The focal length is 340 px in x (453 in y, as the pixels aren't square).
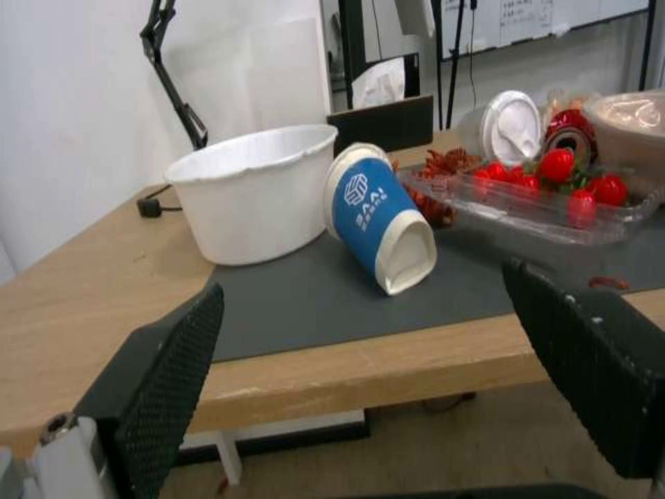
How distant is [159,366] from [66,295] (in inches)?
17.85

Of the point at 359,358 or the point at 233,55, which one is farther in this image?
the point at 233,55

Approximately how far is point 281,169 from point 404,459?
0.91 meters

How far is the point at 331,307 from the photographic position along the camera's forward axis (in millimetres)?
299

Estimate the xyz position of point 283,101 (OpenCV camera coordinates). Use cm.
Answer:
(-11.4, -26.1, 76.3)

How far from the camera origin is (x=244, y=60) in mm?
758

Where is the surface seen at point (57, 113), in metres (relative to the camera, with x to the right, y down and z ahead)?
(-0.658, -0.253, 0.786)

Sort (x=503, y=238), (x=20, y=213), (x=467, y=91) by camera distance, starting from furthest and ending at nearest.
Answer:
(x=467, y=91) → (x=20, y=213) → (x=503, y=238)

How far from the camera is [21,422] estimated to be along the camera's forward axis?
0.25 metres

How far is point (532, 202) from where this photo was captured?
0.32 m

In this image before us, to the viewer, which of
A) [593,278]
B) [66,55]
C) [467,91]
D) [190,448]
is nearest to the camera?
[593,278]

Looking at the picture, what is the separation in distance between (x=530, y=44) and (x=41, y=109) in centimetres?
307.4

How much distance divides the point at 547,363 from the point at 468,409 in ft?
3.83

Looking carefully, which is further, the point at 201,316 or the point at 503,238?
the point at 503,238

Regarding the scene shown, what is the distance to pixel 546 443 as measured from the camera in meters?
0.99

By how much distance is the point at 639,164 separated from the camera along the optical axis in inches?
13.25

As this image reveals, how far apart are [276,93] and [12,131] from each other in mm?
649

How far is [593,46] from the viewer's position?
2.65m

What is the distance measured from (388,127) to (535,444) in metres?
0.85

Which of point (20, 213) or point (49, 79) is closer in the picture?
point (49, 79)

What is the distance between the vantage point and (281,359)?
0.848 feet

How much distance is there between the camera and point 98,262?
497 millimetres

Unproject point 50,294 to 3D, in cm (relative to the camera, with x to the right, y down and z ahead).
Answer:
(-37.0, 3.9, 43.1)
